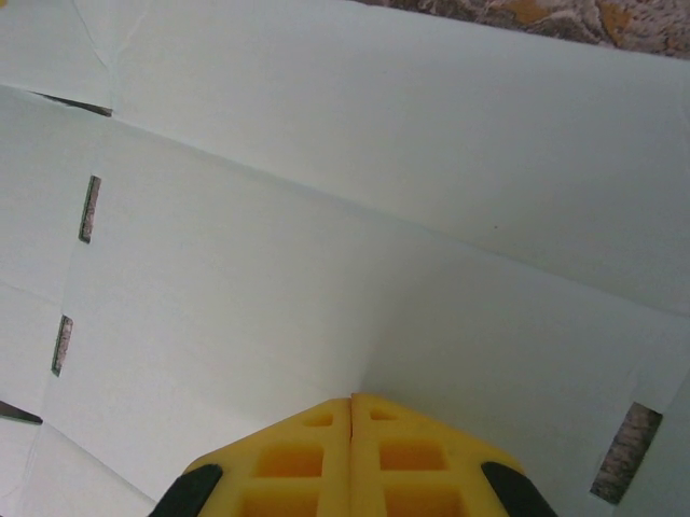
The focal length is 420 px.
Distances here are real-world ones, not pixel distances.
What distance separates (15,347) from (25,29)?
0.335 feet

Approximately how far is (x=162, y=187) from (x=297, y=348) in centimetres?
5.8

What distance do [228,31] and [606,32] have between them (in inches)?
3.30

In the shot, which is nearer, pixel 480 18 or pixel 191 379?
pixel 480 18

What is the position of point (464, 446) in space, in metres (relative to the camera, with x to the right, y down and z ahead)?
(0.019, 0.030, 0.068)

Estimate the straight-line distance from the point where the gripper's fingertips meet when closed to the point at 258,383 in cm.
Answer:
2.8

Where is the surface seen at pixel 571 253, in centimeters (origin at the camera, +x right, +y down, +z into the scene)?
(4.3, -0.1, 8.0)

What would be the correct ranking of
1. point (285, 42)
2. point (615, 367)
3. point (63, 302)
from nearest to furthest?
point (615, 367) → point (285, 42) → point (63, 302)

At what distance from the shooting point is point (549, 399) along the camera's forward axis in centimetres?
8.3

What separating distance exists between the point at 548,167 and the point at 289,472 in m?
0.074

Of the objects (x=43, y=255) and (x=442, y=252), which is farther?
(x=43, y=255)

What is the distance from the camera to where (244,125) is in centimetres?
10.5

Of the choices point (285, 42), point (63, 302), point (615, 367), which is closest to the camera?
point (615, 367)

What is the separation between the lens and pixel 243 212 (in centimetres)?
10.6

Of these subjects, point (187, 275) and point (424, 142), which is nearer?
point (424, 142)

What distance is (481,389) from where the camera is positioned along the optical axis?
0.088 m

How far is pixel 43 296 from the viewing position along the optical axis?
0.135 m

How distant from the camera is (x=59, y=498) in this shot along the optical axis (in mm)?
138

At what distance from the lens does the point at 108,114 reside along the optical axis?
0.397 ft

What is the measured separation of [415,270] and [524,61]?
47 millimetres

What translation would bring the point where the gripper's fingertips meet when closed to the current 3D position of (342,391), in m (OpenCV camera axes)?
(-0.002, -0.004, 0.006)

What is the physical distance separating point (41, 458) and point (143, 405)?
0.053m

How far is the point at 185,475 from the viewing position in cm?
6.2

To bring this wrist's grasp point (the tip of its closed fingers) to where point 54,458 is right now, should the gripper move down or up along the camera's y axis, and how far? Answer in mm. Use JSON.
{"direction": "down", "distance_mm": 31}

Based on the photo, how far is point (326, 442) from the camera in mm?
71

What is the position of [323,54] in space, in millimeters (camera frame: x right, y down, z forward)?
(-5, -47, 96)

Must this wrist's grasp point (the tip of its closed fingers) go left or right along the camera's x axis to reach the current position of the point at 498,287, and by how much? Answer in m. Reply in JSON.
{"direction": "right", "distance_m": 0.030}
